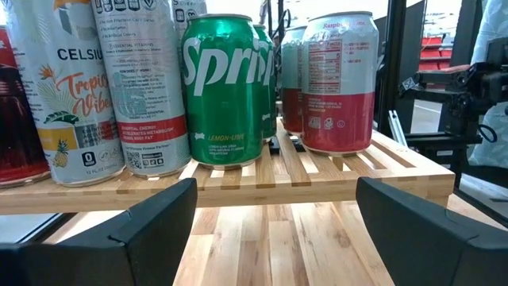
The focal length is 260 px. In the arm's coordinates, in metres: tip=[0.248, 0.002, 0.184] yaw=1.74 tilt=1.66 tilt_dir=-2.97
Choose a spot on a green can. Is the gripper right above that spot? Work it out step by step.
Green can: pixel (226, 88)
Spot straight below the gripper: below the image
Gap right in the image ≈ -0.031 m
Gap up in the image ≈ 0.101 m
Image right, in the arm's axes = (cos(yaw), sin(yaw)) = (cos(1.74), sin(1.74)) = (-0.168, 0.986)
Image up, in the arm's axes = (-sin(yaw), cos(yaw)) = (-0.986, -0.168)
Move = gap right × image right + gap up × image up = -0.031 × (-0.168, 0.986) + 0.101 × (-0.986, -0.168) = (-0.094, -0.048) m
New position = tip + move = (0.248, 0.002) + (-0.094, -0.048) = (0.154, -0.046) m
Distance to move = √((-0.094)² + (-0.048)²) = 0.106 m
Lined up (within 0.02 m)? 0.106 ≥ 0.02, so no
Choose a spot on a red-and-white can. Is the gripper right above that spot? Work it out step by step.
Red-and-white can: pixel (337, 79)
Spot straight below the gripper: below the image
Gap right in the image ≈ 0.059 m
Gap up in the image ≈ 0.122 m
Image right, in the arm's axes = (cos(yaw), sin(yaw)) = (cos(1.74), sin(1.74)) = (-0.168, 0.986)
Image up, in the arm's axes = (-sin(yaw), cos(yaw)) = (-0.986, -0.168)
Move = gap right × image right + gap up × image up = 0.059 × (-0.168, 0.986) + 0.122 × (-0.986, -0.168) = (-0.130, 0.038) m
New position = tip + move = (0.248, 0.002) + (-0.130, 0.038) = (0.118, 0.040) m
Distance to move = √((-0.130)² + 0.038²) = 0.135 m
Lined up (within 0.02 m)? 0.135 ≥ 0.02, so no
